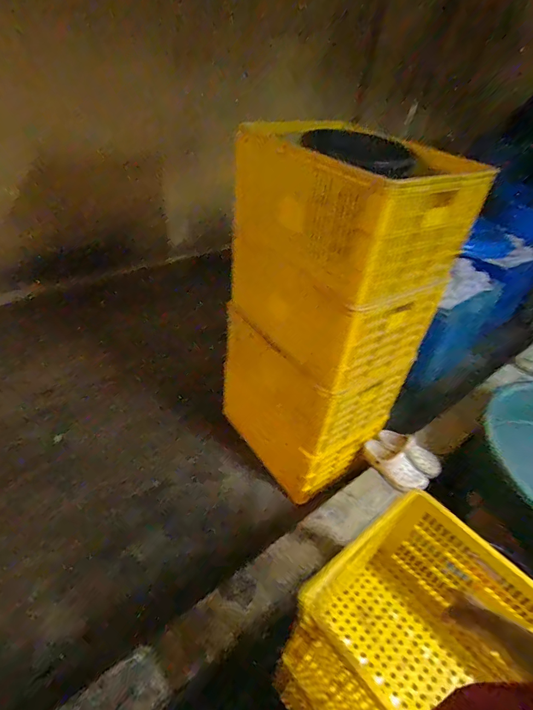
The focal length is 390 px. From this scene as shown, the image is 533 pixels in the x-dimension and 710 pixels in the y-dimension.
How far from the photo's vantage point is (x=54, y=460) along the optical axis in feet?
4.131

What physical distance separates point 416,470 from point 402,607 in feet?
1.635

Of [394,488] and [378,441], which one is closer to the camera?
[394,488]

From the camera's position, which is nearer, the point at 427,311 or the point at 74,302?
the point at 427,311

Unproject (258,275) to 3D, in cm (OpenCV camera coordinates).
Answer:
(-2.7, -25.0, 121.7)

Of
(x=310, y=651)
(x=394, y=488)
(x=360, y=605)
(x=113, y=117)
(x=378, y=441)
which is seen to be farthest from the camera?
(x=378, y=441)

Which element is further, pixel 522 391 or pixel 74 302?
pixel 522 391

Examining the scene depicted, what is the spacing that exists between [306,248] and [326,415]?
0.545 metres

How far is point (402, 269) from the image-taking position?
38.39 inches

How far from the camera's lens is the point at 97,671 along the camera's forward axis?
92.2 centimetres

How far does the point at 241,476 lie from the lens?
1.532 metres

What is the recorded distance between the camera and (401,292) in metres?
1.019

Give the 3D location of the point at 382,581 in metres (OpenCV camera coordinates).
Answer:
(0.314, 0.612, 1.049)

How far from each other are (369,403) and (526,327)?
4.577ft

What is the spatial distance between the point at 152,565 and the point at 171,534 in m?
0.115

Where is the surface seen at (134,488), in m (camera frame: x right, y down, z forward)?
(-0.469, 0.475, 1.378)

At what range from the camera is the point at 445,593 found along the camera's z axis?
103.2 cm

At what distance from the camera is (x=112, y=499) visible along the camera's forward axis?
51.35 inches

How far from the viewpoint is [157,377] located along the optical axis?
161.9 cm

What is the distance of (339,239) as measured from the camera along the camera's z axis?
0.895 meters

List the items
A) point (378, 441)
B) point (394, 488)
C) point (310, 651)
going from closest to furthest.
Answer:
point (310, 651)
point (394, 488)
point (378, 441)

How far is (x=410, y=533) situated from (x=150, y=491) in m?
0.854

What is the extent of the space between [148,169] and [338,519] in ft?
4.305
